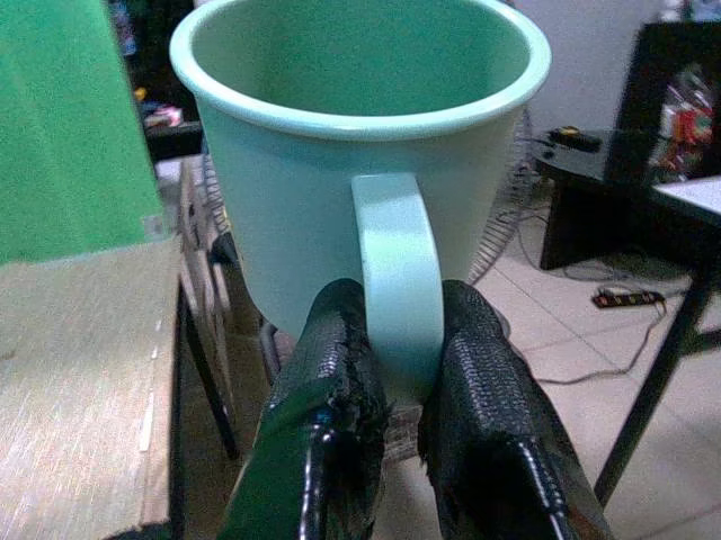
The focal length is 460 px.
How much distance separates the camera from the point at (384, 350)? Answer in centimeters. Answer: Around 7.1 cm.
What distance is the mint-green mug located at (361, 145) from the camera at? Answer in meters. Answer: Around 0.079 m.
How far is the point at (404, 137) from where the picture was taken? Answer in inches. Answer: Around 3.0 in.
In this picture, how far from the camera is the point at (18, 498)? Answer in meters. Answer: Around 0.225 m.
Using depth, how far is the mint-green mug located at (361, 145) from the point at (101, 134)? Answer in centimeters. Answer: Around 42.7 cm.
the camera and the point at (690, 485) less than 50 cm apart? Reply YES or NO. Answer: NO.
